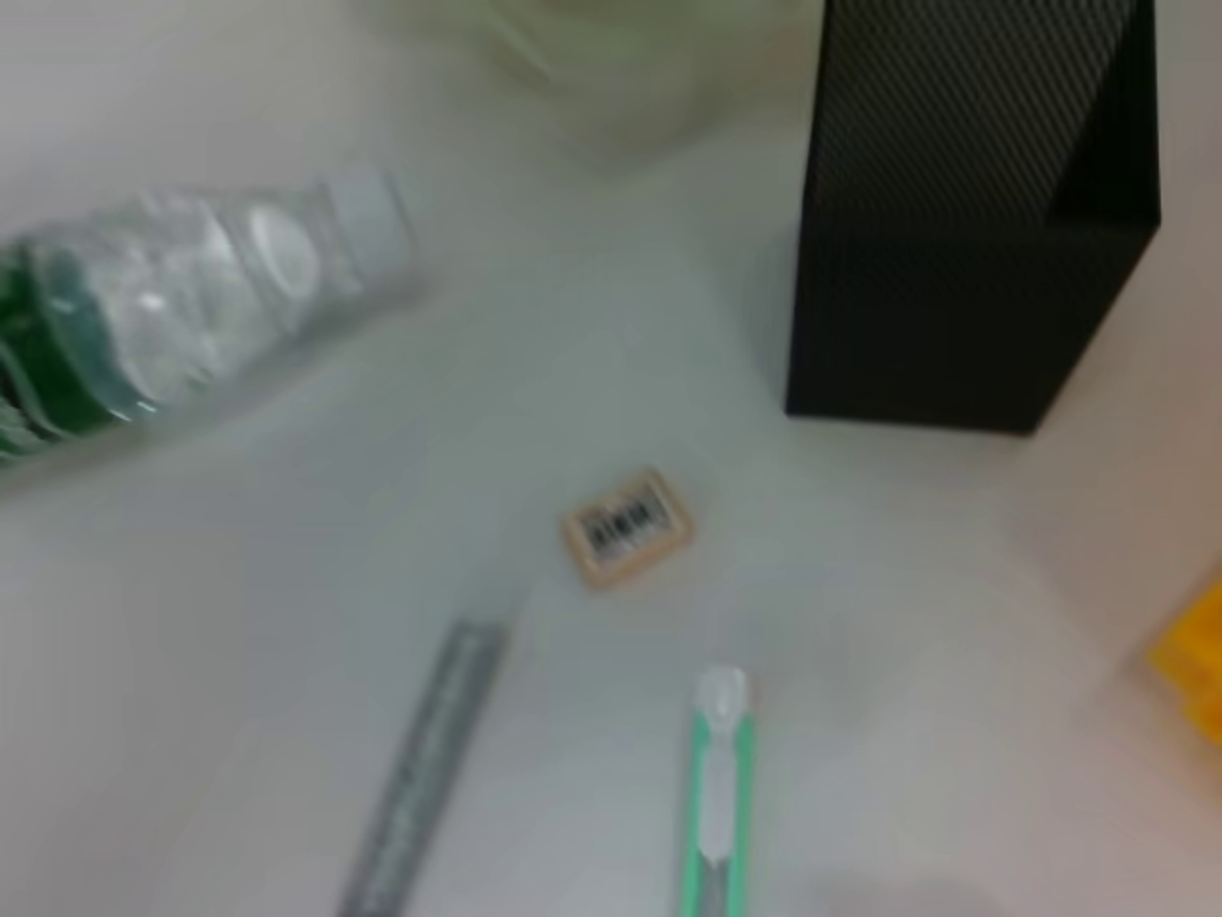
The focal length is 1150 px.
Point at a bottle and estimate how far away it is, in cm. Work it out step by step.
Location: (172, 308)
Edge pixels: (156, 193), (219, 388)
Size in pixels = √((219 - 156)² + (388 - 193)²) = 205 px
True size ≈ 5.8 cm
Distance from the camera = focal length × true size / size in pixels = 1150 × 5.8 / 205 = 32.5 cm
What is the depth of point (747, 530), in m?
0.322
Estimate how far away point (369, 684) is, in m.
0.313
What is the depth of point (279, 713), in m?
0.312
